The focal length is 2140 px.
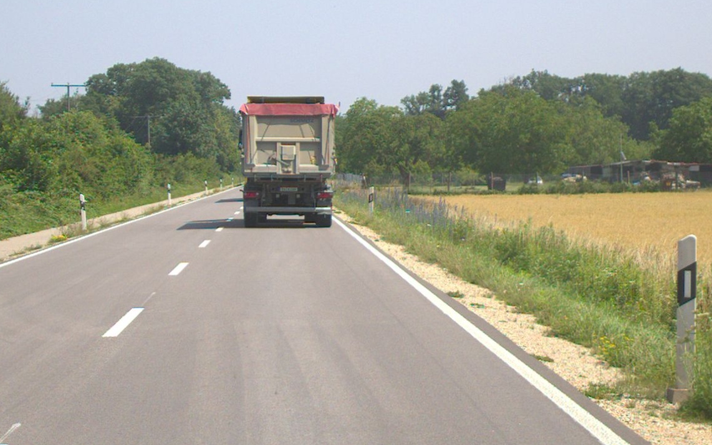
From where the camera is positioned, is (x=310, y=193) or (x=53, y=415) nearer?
(x=53, y=415)

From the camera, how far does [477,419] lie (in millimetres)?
13174

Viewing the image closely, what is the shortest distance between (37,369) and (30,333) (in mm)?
4088

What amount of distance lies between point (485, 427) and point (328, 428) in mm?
950

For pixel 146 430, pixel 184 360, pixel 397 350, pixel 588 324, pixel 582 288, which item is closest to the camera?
pixel 146 430

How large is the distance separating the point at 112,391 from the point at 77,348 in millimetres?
3792

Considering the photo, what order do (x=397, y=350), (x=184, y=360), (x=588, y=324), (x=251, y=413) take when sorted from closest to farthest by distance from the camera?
(x=251, y=413) < (x=184, y=360) < (x=397, y=350) < (x=588, y=324)

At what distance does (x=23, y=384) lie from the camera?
1545cm

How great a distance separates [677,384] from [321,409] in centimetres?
335

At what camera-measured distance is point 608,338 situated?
790 inches

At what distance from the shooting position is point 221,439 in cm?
1228

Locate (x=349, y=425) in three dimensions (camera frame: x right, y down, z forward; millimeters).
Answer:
(-40, 1229, 13035)

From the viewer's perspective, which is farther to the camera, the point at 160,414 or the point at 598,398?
the point at 598,398

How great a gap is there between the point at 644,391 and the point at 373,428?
2.87 m

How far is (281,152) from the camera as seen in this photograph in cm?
5742

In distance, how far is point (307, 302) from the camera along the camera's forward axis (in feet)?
81.2

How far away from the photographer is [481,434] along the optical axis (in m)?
12.5

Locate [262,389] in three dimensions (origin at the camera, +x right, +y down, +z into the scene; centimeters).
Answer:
(-66, 117, 1506)

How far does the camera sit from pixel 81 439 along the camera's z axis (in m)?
12.1

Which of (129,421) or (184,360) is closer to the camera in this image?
(129,421)

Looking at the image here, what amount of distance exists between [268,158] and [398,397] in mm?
42689

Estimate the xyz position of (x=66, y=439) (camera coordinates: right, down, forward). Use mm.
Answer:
(-1650, 1228, 12149)

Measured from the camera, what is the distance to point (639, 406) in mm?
14304
